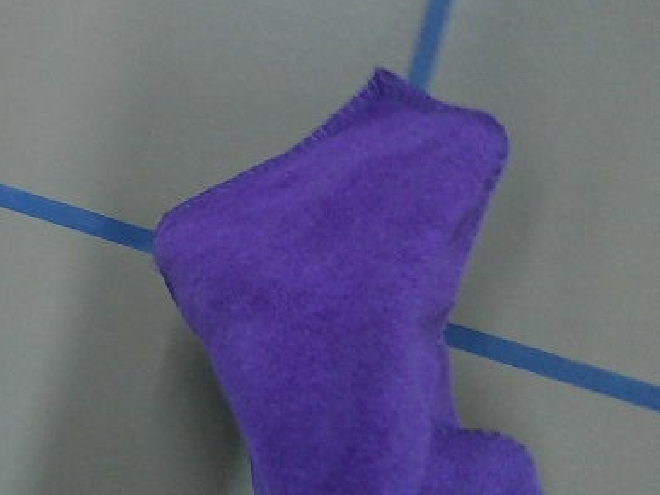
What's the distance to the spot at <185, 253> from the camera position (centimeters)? 27.9 cm
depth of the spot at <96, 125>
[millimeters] 356 mm
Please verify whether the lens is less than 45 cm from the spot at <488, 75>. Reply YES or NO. YES
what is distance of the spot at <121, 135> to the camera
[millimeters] 356 mm
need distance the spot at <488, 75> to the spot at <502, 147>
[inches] 2.4 in
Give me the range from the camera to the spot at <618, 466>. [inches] 13.9 in
